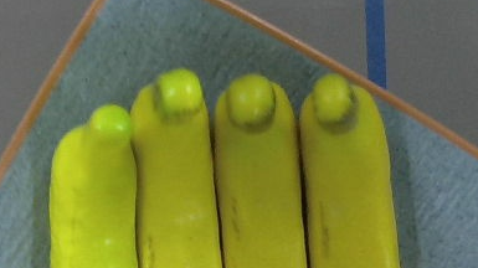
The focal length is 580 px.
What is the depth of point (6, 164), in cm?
23.0
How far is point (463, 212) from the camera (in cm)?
24.3
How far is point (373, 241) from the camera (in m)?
0.207
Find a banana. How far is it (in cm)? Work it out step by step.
Location: (257, 156)
Edges: (223, 235), (303, 228)
Span in the image = √((303 − 223)² + (235 − 228)²) = 80 px
True span ≈ 3.0 cm
Distance from the camera = focal length × true span ÷ span in the image = 580 × 3.0 ÷ 80 = 21.8 cm
